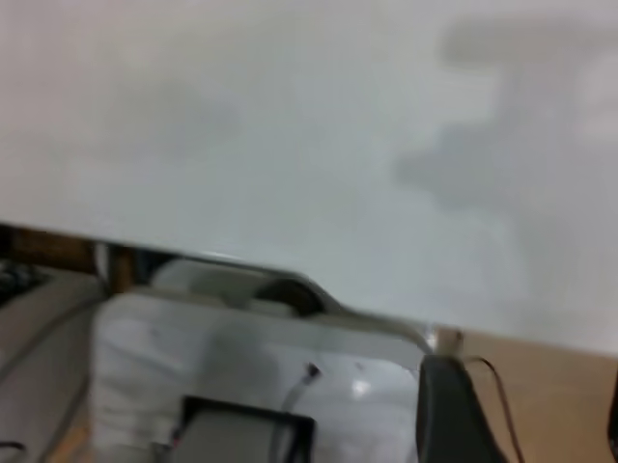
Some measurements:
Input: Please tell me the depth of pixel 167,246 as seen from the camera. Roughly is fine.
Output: Around 52 centimeters.
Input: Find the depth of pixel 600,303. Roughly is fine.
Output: The depth is 45 centimeters.
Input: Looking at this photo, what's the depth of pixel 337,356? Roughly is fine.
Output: Maybe 49 centimeters.
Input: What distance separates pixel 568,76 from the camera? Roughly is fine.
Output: It's roughly 42 centimeters from the lens.
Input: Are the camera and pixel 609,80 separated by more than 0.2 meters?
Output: yes
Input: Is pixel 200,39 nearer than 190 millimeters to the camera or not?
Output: no
